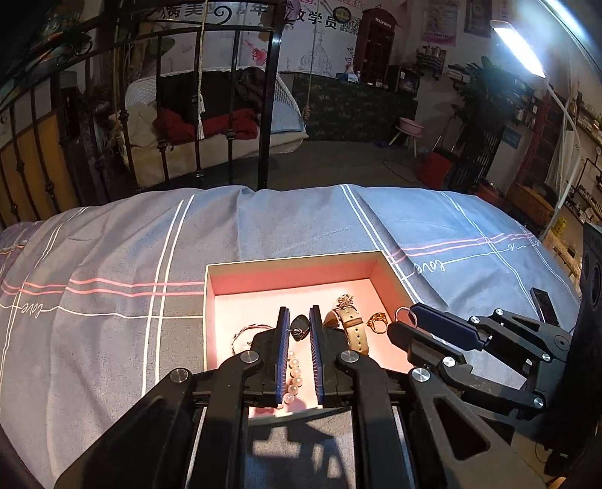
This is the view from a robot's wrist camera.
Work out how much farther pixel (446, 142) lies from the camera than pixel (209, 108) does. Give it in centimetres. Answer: Roughly 115.8 cm
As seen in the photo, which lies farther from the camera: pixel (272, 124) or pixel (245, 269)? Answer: Pixel (272, 124)
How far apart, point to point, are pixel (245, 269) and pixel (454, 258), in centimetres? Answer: Roughly 32.9 cm
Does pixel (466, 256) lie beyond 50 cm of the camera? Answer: No
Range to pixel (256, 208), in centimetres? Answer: Roughly 35.8 cm
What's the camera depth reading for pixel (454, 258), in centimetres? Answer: Roughly 32.7 cm
